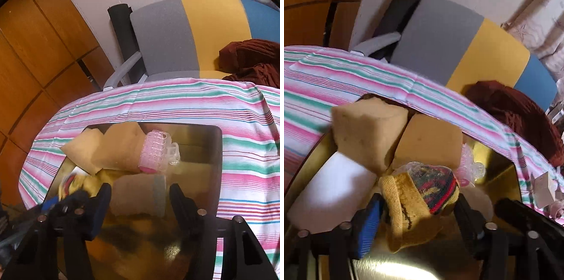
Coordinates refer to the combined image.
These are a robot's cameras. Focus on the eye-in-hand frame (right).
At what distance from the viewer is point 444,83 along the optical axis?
2.916ft

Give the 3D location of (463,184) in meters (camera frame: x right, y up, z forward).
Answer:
(0.052, -0.057, 0.187)

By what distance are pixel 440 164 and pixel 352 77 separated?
0.271 meters

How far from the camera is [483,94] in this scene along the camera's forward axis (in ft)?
2.641

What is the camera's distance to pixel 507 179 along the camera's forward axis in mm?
234

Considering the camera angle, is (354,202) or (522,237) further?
(354,202)

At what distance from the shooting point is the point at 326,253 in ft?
0.173

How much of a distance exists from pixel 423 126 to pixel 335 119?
4.17 inches

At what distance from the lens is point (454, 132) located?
0.200 m

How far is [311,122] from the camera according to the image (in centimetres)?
18.6

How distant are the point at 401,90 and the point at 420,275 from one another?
0.333 meters

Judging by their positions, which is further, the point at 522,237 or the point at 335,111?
the point at 335,111

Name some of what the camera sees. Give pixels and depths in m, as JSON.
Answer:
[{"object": "white foam block", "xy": [334, 188], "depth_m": 0.128}, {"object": "gold metal tray", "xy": [396, 279], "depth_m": 0.110}, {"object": "maroon garment", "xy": [520, 116], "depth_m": 0.708}]

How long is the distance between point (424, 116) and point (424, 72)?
29.79 inches

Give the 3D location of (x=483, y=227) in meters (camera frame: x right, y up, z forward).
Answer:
(0.034, -0.048, 0.070)

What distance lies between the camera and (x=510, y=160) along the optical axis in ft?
0.774

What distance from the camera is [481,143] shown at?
22.9 centimetres
